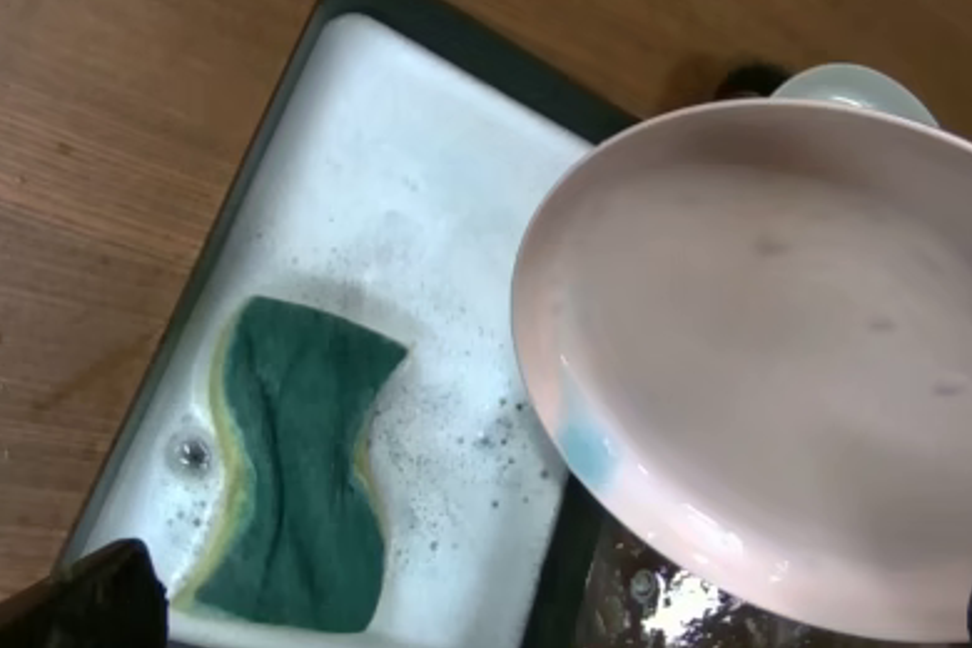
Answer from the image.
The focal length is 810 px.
- If I wanted my jaws lined up with the sponge at 302,457, how far would I slide sideways? Report lengths in inches. Just the number. Use signs: + is right.
= -3.8
- If I wanted my jaws lined up with the soapy tub at 395,143, how far would I slide sideways? Report lengths in inches. Just the number. Count right as positive.
= -3.0
- Estimate how far from the lens the soapy tub at 395,143 is. Report lengths in inches. Just the number.
= 13.8
- In the direction the gripper is pointing, how far off is the sponge at 302,457? Report lengths in inches. Just the number.
= 6.6
